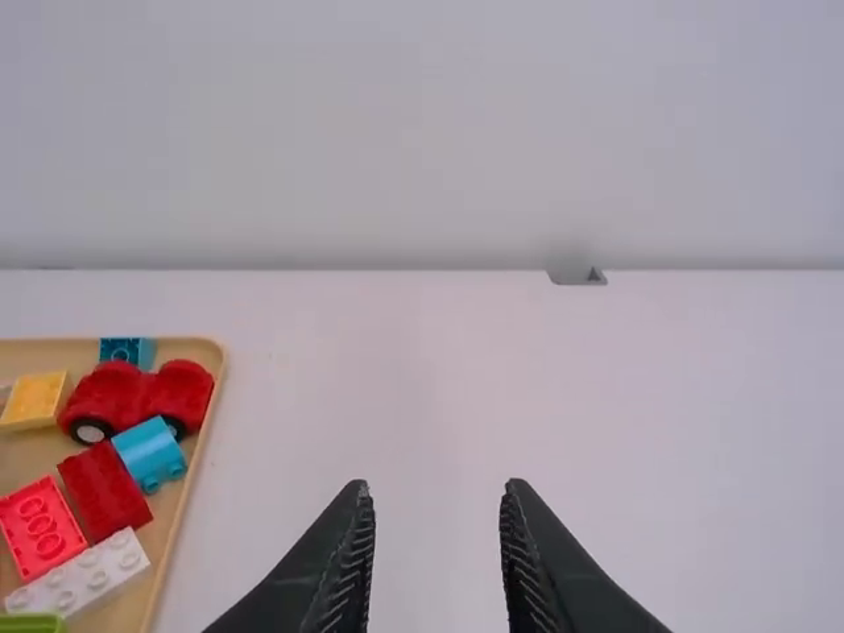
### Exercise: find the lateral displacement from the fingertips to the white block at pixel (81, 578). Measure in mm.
My estimate is 195mm left.

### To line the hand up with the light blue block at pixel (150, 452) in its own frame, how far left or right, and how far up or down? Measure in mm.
It's 183mm left and 149mm down in the gripper's frame.

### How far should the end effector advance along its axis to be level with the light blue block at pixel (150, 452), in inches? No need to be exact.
The light blue block at pixel (150, 452): 7in.

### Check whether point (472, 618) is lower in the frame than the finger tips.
Yes.

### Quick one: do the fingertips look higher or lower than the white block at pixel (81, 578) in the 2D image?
The fingertips are higher in the 2D image.

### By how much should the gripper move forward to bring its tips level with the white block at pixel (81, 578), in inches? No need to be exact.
Approx. 5in.

